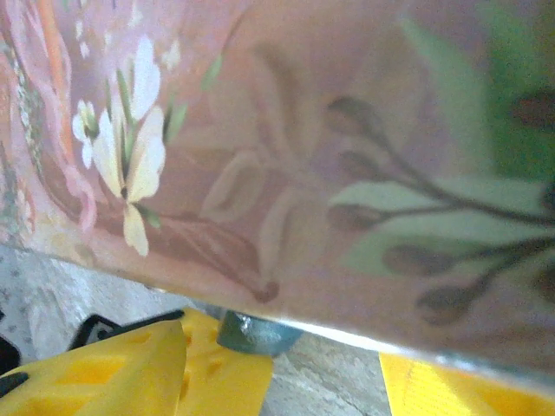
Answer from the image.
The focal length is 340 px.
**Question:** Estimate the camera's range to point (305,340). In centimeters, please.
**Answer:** That's 15.0 cm.

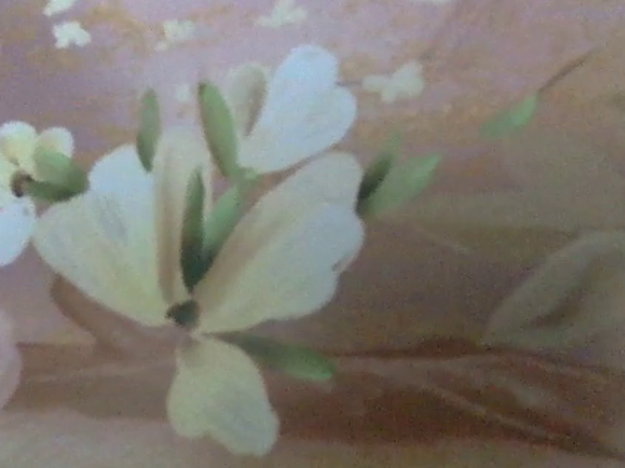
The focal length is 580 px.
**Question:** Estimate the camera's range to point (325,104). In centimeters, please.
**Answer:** That's 5.6 cm.

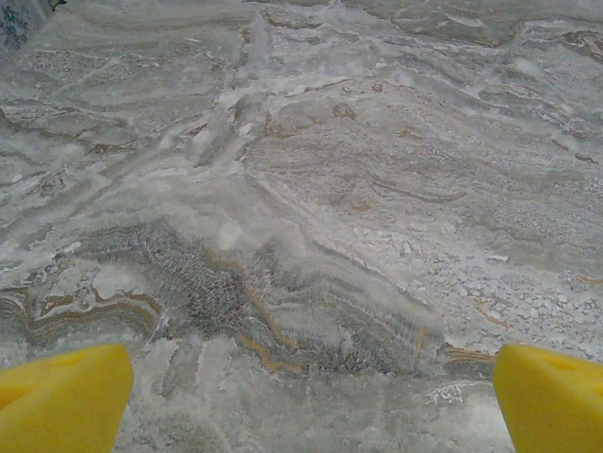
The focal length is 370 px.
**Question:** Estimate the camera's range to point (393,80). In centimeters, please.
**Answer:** That's 24.4 cm.

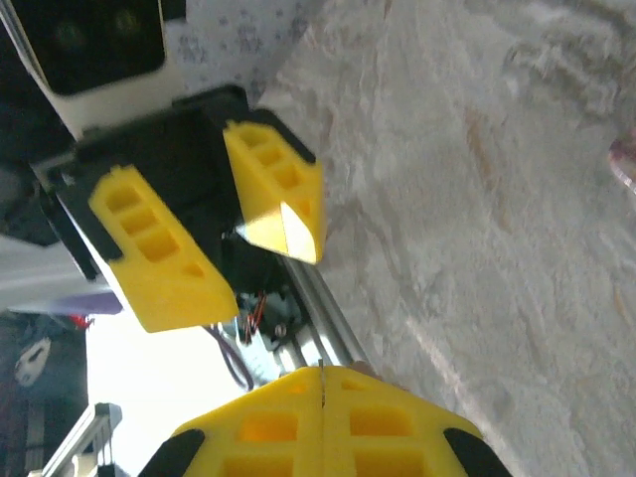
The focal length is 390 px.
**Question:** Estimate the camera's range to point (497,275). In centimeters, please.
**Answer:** That's 29.9 cm.

